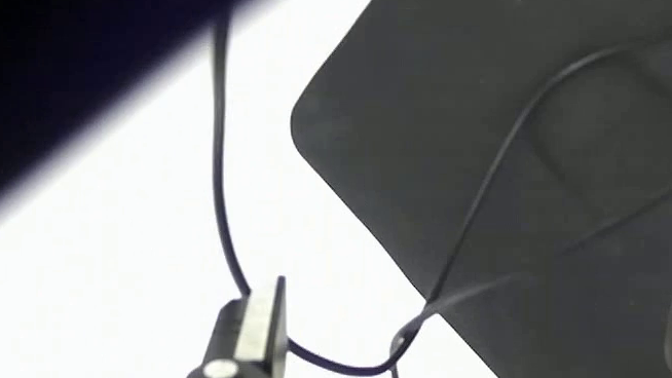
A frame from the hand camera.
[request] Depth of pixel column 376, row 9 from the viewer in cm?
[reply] 30.7
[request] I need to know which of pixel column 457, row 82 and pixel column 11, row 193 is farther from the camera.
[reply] pixel column 11, row 193
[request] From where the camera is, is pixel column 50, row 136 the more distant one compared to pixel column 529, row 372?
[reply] yes
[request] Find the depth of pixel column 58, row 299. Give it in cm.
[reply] 52.2
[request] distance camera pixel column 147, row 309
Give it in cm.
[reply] 46.5
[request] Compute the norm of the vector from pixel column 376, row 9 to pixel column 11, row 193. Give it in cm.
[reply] 31.7
